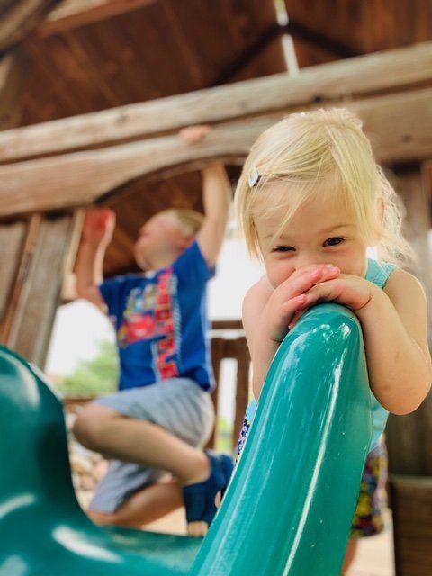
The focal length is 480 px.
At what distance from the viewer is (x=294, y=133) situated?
1.77ft

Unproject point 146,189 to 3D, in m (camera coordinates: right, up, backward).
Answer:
(-0.49, 0.69, -3.36)

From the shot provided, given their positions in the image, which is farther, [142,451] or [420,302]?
[142,451]

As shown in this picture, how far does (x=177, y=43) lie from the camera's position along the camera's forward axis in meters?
2.78

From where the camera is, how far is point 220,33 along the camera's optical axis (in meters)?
2.91

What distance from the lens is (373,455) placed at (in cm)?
121

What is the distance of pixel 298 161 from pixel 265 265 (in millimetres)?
115

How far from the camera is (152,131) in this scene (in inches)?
62.5

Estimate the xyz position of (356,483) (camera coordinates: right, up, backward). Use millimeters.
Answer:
(101, -140, -345)

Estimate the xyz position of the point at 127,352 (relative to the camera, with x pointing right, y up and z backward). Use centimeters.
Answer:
(-25, -18, -136)

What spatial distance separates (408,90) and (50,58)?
2.06 m

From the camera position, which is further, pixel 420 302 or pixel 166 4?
pixel 166 4

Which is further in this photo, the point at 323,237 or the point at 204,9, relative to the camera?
the point at 204,9

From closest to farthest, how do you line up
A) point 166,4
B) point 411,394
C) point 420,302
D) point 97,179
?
point 411,394 → point 420,302 → point 97,179 → point 166,4

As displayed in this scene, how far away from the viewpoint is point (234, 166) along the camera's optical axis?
11.1 feet

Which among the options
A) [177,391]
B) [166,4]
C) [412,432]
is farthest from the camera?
[166,4]

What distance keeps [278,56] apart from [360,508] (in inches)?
116

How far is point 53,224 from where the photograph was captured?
158cm

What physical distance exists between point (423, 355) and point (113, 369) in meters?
15.2

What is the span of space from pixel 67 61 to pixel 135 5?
82 cm

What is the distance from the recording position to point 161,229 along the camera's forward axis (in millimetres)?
1614

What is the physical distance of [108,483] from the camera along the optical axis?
1.30 meters

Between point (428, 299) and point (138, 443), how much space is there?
0.71 meters
